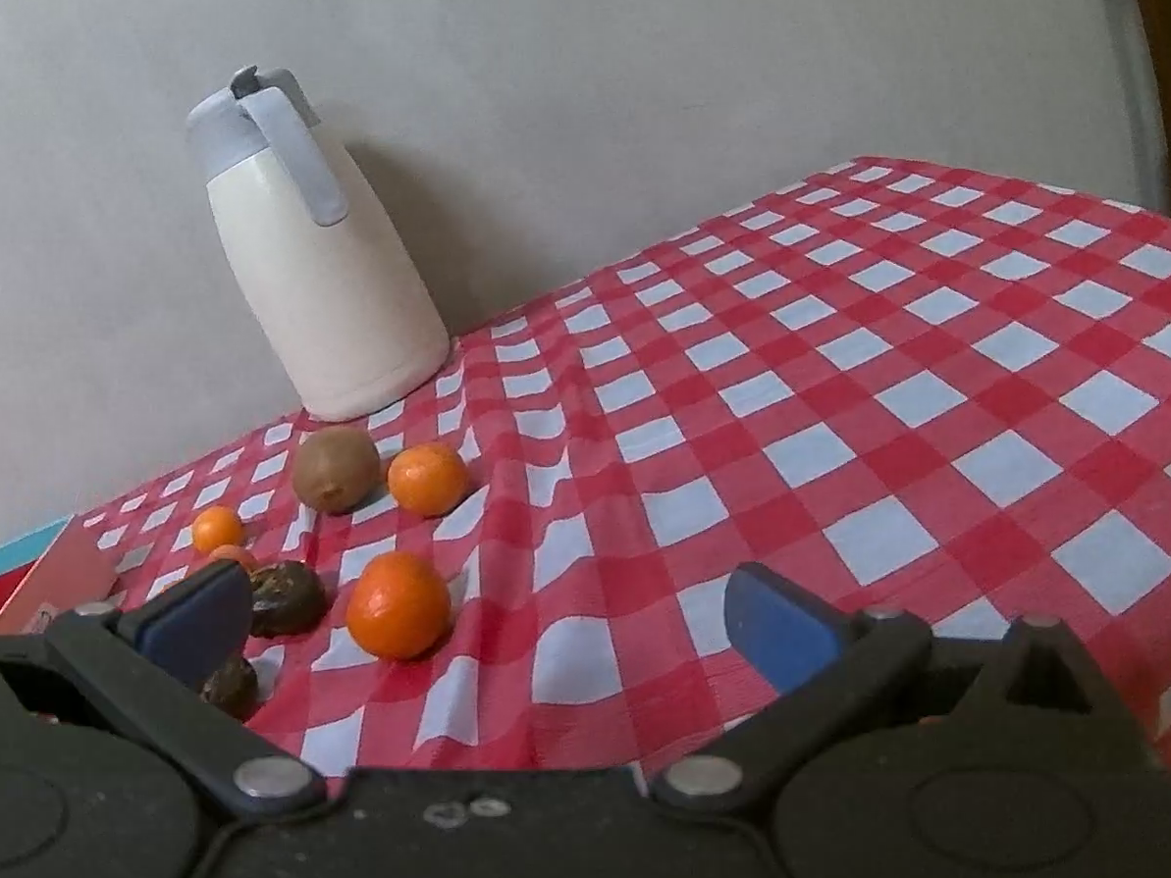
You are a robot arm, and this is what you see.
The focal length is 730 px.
**Which side of the image, left or right, is farther from the kiwi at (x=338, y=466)?**
right

**If the image is revealed gradually from the bottom up, which of the kiwi or the white thermos jug appears last?**
the white thermos jug

